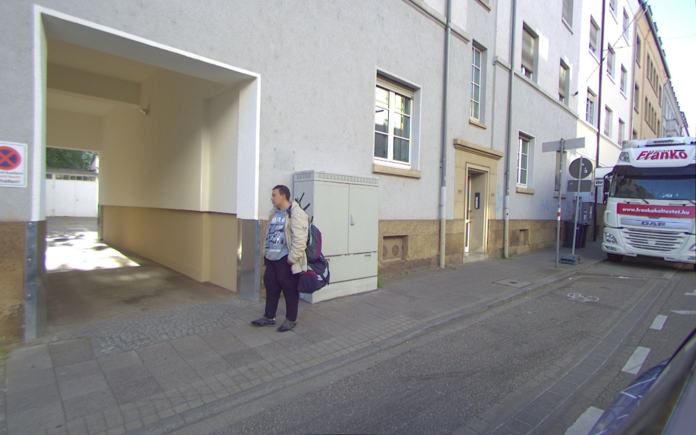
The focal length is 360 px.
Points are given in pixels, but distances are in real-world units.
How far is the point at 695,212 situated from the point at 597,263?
99.6 inches

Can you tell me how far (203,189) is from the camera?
6.21 metres

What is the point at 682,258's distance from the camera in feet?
31.7

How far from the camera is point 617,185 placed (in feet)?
38.7

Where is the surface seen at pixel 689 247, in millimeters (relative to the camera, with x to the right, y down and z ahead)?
(9192, 867, 9566)

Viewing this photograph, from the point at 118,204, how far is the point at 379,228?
8.56 m

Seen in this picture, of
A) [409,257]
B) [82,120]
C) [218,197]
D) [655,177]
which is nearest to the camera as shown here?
[218,197]

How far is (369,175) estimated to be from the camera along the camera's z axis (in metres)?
6.59

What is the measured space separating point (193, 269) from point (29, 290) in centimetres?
228

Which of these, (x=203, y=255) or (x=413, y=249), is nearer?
(x=203, y=255)

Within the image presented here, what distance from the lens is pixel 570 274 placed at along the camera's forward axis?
27.1 feet

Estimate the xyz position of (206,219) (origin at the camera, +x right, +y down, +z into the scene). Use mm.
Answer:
(-2408, 103, 6351)

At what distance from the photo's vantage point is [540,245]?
12843 mm

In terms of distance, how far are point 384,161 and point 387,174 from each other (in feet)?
1.16

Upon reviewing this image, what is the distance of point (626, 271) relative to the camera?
8883 millimetres

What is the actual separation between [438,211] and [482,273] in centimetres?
164

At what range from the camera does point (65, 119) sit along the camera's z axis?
1175cm

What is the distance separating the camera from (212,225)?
249 inches

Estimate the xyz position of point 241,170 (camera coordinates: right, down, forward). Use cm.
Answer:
(-149, -60, 528)

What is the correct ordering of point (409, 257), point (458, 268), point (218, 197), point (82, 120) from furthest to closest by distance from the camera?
point (82, 120)
point (458, 268)
point (409, 257)
point (218, 197)

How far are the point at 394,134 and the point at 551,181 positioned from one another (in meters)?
9.10

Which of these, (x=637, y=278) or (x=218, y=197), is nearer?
(x=218, y=197)

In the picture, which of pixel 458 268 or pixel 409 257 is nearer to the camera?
pixel 409 257
